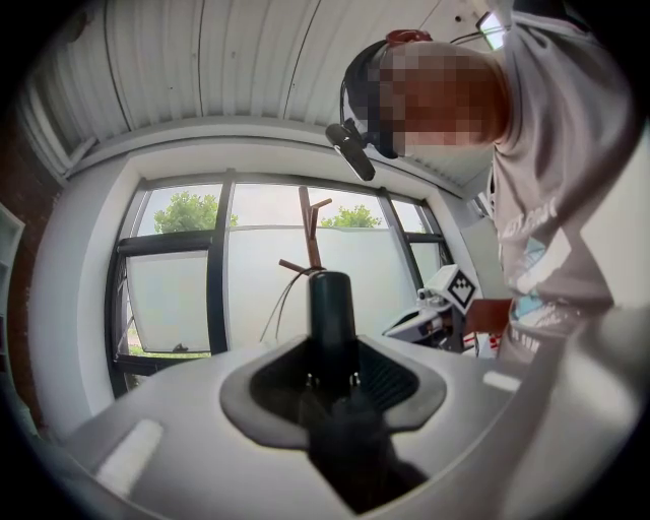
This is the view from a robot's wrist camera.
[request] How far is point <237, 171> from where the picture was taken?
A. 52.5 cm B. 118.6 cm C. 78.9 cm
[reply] B
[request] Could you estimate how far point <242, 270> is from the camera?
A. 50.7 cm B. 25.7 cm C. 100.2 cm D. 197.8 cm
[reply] C
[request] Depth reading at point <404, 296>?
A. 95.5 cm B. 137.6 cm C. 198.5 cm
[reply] B
